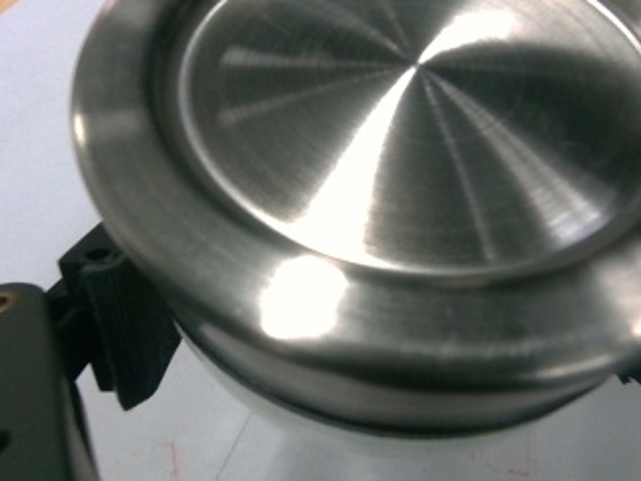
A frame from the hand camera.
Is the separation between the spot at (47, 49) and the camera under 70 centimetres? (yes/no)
Yes.

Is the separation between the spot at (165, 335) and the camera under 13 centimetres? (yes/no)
Yes.

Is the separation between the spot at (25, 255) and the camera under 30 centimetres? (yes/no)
Yes.

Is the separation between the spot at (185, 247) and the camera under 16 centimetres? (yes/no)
Yes.

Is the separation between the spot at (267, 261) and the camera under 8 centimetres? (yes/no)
Yes.

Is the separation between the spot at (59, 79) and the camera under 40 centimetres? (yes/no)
Yes.

